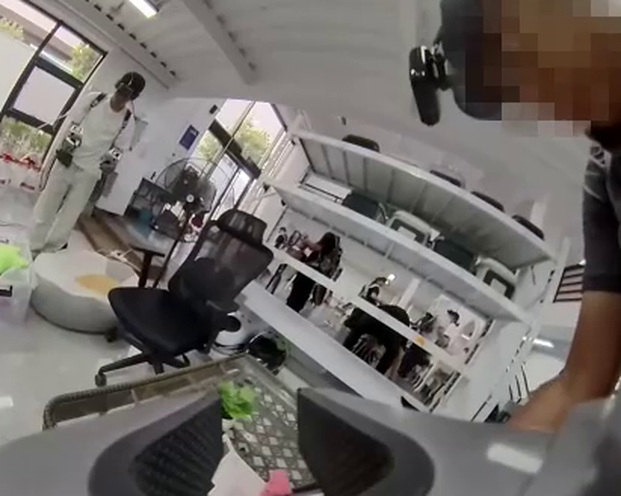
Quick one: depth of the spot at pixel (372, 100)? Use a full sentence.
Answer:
The spot at pixel (372, 100) lies at roughly 6.8ft from the camera.
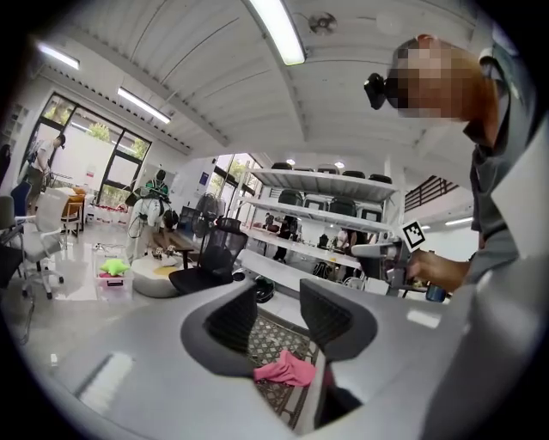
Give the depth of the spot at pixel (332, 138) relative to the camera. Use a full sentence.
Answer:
The spot at pixel (332, 138) lies at roughly 6.0ft from the camera.
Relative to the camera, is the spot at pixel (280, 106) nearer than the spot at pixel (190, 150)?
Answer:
Yes
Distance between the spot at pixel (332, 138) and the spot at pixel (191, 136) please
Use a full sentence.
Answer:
The segment joining the spot at pixel (332, 138) and the spot at pixel (191, 136) has a length of 11.2ft.
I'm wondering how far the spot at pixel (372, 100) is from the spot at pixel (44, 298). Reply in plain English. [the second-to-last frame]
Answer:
Straight-line distance, the spot at pixel (44, 298) to the spot at pixel (372, 100): 9.7ft.
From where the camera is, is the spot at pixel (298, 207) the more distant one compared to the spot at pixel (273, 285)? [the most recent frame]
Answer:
No
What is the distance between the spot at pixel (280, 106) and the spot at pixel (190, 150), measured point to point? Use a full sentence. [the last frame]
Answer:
The actual distance between the spot at pixel (280, 106) and the spot at pixel (190, 150) is close to 11.4ft.
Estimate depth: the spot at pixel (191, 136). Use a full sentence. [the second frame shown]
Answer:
From the lens, the spot at pixel (191, 136) is about 8.9ft away.
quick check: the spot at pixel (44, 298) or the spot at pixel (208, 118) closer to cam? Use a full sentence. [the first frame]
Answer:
Between the spot at pixel (208, 118) and the spot at pixel (44, 298), the nearer to the camera turns out to be the spot at pixel (44, 298).
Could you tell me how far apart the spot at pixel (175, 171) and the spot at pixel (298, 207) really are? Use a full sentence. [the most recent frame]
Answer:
The 3D distance between the spot at pixel (175, 171) and the spot at pixel (298, 207) comes to 13.1ft.
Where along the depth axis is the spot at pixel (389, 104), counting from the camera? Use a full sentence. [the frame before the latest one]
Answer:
The spot at pixel (389, 104) is at a depth of 6.6ft.
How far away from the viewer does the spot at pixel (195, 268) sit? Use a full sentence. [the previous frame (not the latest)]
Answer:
The depth at the spot at pixel (195, 268) is 4.1ft.
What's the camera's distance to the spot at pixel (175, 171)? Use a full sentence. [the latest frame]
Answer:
The depth at the spot at pixel (175, 171) is 10.7ft.
